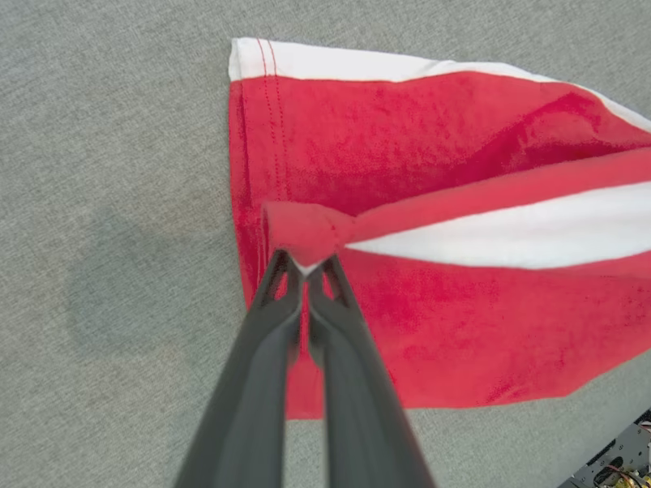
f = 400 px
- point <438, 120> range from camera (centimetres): 20.8
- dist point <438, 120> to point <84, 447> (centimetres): 23.8
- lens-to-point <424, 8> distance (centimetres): 20.3
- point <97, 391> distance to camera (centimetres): 17.9
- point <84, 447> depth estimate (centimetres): 18.1
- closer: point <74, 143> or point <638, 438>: point <74, 143>
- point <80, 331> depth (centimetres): 17.3
